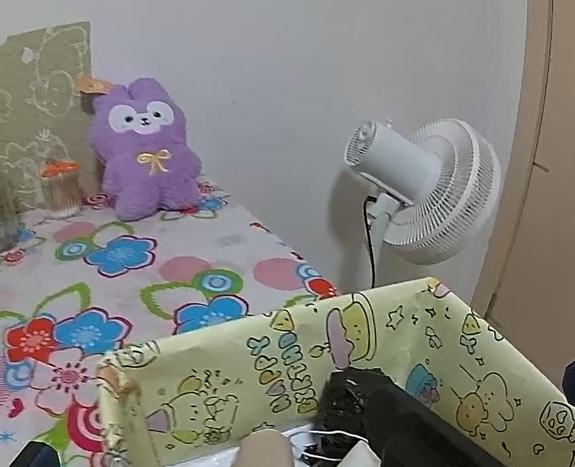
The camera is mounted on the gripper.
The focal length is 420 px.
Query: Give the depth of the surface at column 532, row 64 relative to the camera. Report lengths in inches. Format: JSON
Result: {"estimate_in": 37.3}
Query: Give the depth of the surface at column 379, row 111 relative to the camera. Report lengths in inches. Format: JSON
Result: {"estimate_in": 34.0}
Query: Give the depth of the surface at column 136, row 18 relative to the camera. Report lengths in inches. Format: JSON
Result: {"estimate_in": 22.2}
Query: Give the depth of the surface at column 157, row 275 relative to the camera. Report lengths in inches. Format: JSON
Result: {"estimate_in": 16.2}
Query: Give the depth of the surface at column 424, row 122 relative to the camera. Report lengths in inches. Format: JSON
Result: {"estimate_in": 37.0}
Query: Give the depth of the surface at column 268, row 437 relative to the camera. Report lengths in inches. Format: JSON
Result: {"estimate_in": 7.7}
